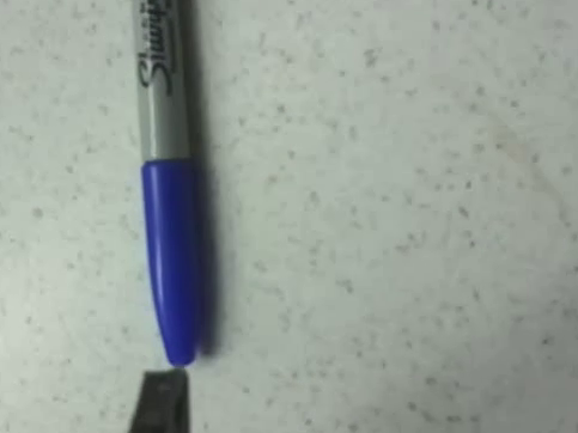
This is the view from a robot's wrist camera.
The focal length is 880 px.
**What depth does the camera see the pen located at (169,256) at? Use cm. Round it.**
21 cm

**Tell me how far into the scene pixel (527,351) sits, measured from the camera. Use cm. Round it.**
19 cm

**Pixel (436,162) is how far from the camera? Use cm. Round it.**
20 cm

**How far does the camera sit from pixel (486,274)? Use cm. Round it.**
20 cm

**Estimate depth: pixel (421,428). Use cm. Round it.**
20 cm

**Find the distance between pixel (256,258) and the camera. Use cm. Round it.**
22 cm

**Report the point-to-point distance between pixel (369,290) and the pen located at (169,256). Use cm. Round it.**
5 cm

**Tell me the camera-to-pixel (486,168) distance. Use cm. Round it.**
20 cm

